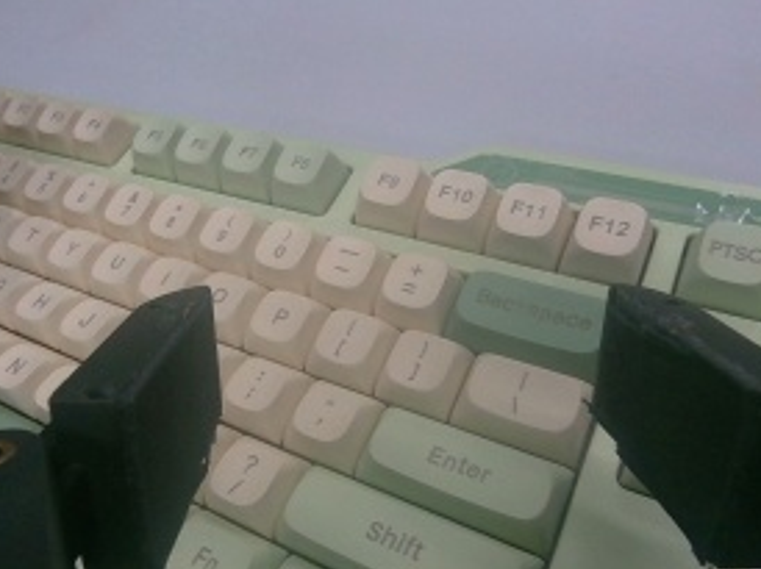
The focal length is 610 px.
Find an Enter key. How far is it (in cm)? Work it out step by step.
Location: (459, 467)
Edges: (370, 439), (558, 514)
Apparent size = √((558 - 370)² + (514 - 439)²) = 202 px
Actual size ≈ 3.9 cm
Distance = focal length × actual size / apparent size = 610 × 3.9 / 202 = 11.8 cm
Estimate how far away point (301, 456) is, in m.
0.13
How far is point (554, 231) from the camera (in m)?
0.14
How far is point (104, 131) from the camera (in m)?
0.20
